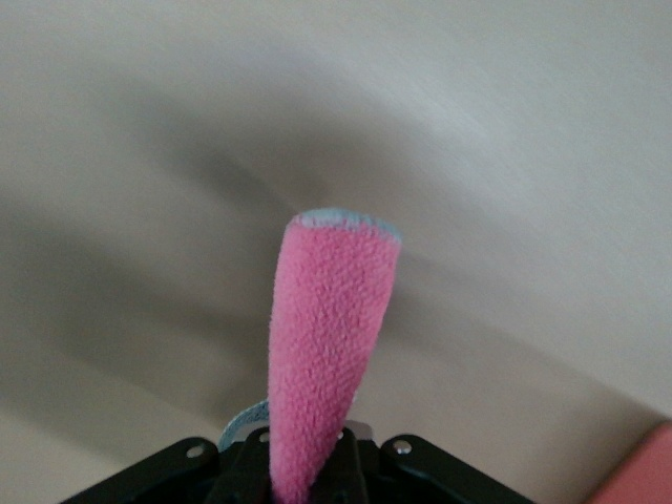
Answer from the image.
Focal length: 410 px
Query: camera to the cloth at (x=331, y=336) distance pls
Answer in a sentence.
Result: That's 0.117 metres.
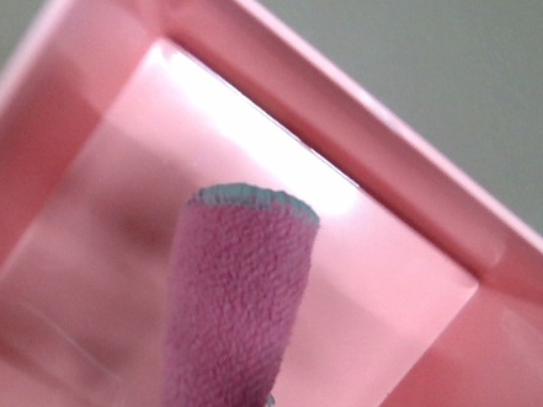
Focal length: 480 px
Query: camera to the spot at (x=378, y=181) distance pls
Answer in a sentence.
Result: That's 0.245 metres.
